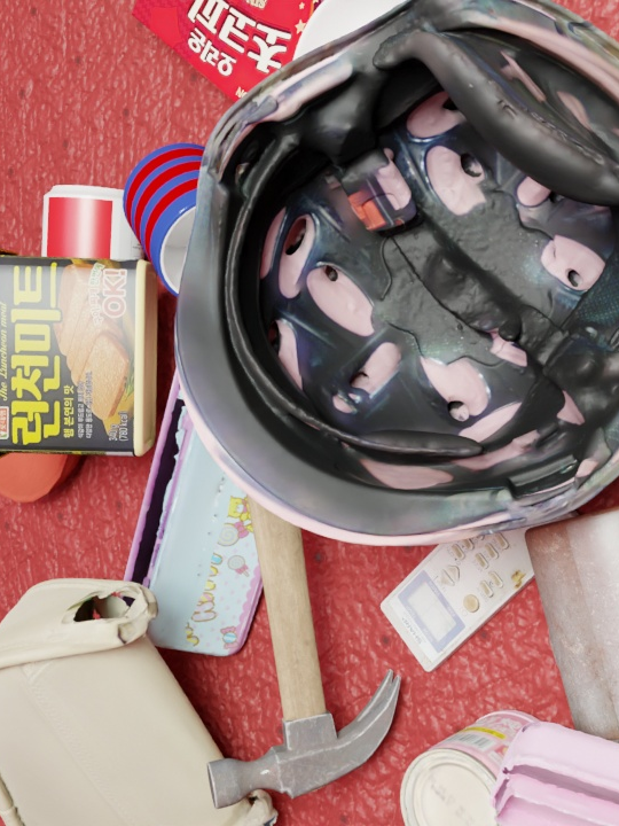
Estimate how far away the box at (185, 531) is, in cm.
69.5
